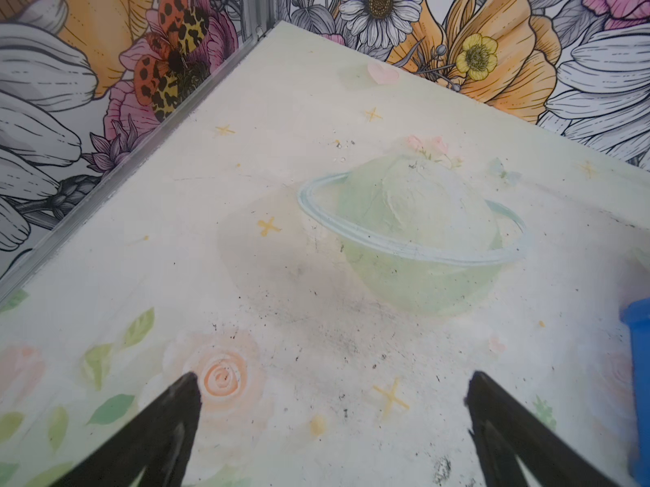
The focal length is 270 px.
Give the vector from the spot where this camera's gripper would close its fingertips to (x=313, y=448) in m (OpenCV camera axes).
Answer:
(-0.012, 0.098, 0.118)

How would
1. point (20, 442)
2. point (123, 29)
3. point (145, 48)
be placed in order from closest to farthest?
point (20, 442) → point (123, 29) → point (145, 48)

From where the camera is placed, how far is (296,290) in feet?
0.863

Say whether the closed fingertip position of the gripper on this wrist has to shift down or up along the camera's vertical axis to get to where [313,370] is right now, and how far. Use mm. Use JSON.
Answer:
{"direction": "down", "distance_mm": 52}

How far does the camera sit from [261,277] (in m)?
0.265

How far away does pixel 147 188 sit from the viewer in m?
0.292

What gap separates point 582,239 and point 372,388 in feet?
1.053

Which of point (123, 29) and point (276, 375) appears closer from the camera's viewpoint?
point (276, 375)

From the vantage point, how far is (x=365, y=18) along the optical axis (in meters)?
0.428

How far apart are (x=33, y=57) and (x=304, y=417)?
35.9cm

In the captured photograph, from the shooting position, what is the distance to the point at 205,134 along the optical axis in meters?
0.332

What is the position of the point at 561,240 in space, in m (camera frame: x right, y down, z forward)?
(0.292, -0.004, 0.325)

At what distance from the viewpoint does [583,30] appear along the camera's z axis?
33.3cm

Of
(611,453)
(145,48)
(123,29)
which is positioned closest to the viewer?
(611,453)

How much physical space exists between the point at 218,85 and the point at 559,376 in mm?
500

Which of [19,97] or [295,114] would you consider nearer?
[19,97]

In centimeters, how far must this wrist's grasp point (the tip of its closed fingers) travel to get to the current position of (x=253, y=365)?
15.8

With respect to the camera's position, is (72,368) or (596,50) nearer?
(72,368)

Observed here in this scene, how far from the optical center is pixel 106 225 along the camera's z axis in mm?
270

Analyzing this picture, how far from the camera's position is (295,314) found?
9.99 inches

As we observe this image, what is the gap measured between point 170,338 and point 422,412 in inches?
8.63

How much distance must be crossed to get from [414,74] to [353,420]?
0.488 m

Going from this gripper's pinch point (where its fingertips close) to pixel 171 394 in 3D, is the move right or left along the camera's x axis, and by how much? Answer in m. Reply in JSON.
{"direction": "left", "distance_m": 0.048}

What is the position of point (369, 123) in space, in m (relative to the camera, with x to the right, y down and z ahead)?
(0.062, -0.156, 0.374)

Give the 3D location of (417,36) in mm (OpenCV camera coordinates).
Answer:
(147, -307, 417)

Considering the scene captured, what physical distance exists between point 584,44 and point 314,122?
372 millimetres

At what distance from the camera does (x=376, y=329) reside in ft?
0.841
